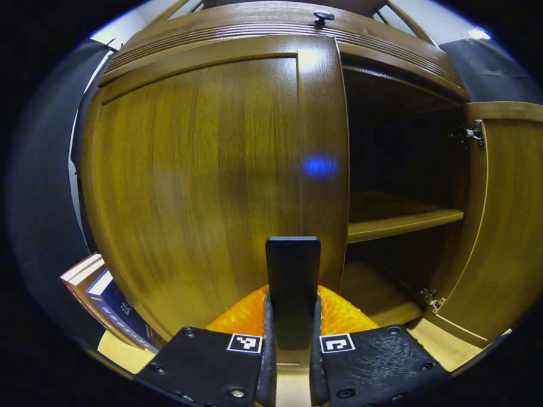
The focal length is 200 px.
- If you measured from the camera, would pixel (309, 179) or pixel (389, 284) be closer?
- Pixel (309, 179) sits closer.
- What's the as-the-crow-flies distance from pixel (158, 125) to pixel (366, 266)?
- Roughly 60.9 cm in a straight line.
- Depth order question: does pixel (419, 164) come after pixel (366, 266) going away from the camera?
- Nope
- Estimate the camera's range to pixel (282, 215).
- It's roughly 13.4 cm from the lens.
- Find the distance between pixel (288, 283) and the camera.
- Its depth is about 11.0 cm.
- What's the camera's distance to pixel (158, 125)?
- About 11.8 cm.
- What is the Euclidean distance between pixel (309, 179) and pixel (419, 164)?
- Looks like 31.5 cm.
